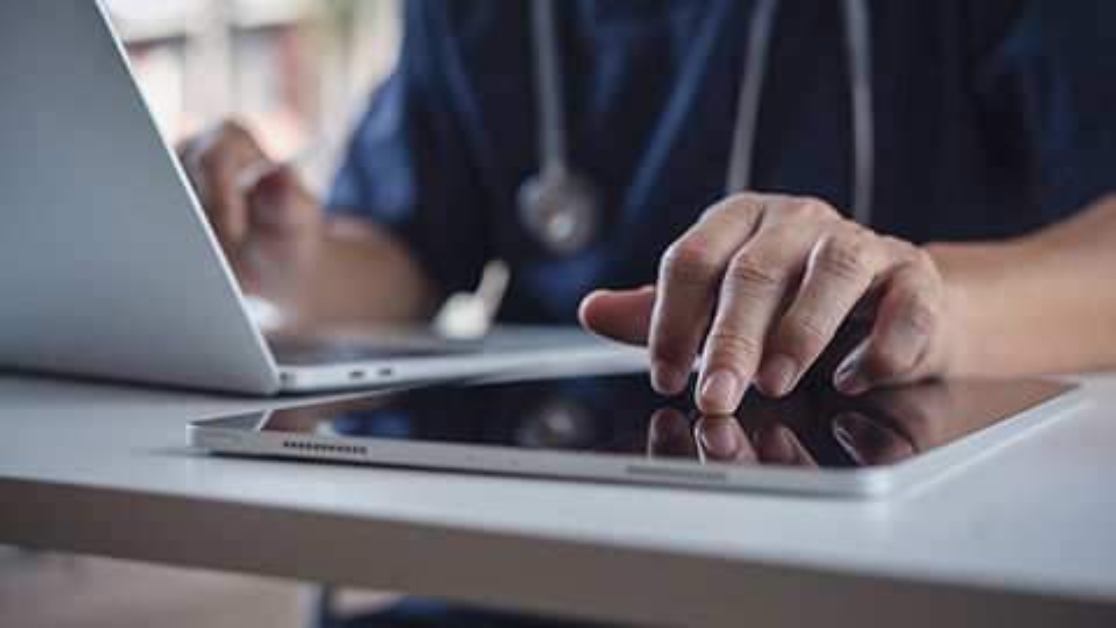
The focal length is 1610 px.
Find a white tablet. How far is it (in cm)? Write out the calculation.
Location: (656, 431)
Endpoints: (189, 431), (1075, 403)
Apparent size = √((1075 - 189)² + (431 - 403)²) = 886 px
Real size ≈ 23.1 cm
Distance = focal length × real size / apparent size = 1610 × 23.1 / 886 = 42.0 cm
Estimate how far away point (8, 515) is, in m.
0.394
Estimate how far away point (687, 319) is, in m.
0.462
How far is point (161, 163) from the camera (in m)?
0.477
